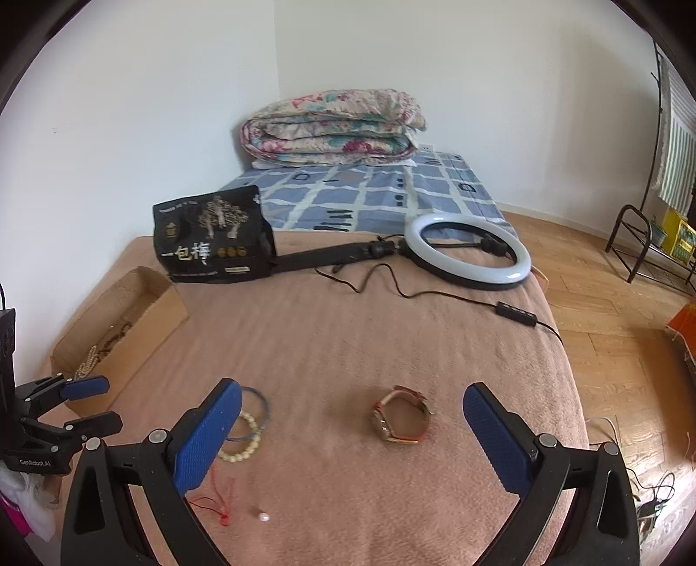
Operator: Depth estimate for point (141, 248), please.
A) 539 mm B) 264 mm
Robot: A
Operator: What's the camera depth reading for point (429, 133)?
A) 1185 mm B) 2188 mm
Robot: A
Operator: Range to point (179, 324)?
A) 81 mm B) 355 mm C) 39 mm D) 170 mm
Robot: B
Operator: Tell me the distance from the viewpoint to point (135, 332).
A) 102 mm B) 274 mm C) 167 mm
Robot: B
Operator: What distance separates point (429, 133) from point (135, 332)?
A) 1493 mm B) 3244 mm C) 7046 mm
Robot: A
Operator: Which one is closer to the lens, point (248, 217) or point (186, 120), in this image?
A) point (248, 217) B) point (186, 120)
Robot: A
